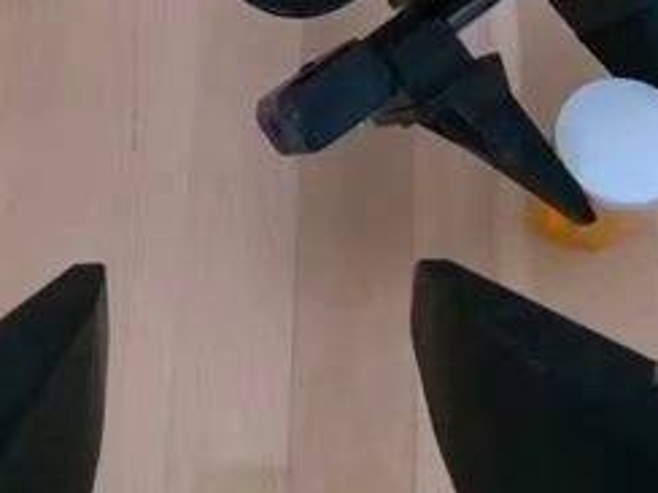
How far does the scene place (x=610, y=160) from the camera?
30.7 centimetres

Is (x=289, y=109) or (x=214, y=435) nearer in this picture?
(x=289, y=109)

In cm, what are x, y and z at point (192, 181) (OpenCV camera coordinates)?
(-6.0, -2.8, 37.9)

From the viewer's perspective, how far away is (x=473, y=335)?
9.9 cm

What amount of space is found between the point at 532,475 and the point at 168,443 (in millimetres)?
277

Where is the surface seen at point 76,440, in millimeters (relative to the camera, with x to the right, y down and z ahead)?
(-24, 19, 83)

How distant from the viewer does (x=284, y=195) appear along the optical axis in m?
0.38

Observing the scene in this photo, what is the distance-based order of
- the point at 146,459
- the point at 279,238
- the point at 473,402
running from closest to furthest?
the point at 473,402, the point at 146,459, the point at 279,238

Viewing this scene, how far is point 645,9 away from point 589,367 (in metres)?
0.25

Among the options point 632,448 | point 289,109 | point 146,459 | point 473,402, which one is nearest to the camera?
point 632,448

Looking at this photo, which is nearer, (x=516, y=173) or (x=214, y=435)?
(x=516, y=173)

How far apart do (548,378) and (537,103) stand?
12.47 inches

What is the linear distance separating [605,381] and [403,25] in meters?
0.21

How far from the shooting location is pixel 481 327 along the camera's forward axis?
0.10 meters

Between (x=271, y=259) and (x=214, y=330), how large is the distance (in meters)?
0.04

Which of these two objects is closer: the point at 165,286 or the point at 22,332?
the point at 22,332

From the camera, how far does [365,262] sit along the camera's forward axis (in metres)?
0.37

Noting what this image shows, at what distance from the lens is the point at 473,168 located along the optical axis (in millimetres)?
377

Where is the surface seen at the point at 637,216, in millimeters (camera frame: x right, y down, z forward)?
(116, -12, 358)

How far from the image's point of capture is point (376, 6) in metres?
0.40

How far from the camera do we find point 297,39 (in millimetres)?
398

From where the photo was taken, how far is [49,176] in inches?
15.04

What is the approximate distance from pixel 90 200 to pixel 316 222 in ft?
0.33
